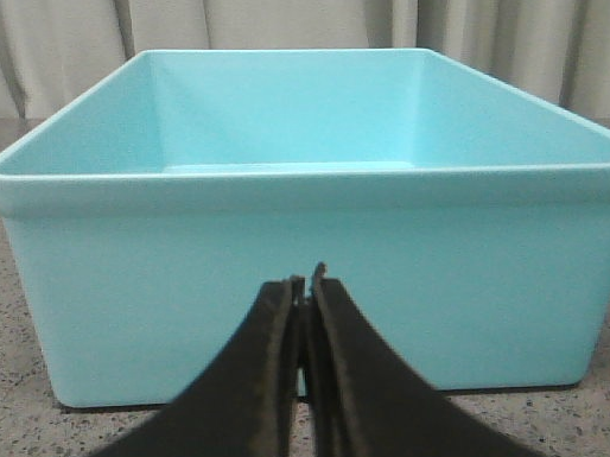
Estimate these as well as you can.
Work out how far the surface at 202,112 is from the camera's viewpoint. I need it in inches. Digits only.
19.1

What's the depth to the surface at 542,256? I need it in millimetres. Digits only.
215

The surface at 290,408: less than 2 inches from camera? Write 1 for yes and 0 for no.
0

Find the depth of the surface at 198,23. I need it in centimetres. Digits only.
62.3

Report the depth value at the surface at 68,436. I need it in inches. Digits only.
8.9

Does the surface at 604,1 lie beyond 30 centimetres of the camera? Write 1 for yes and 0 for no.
1

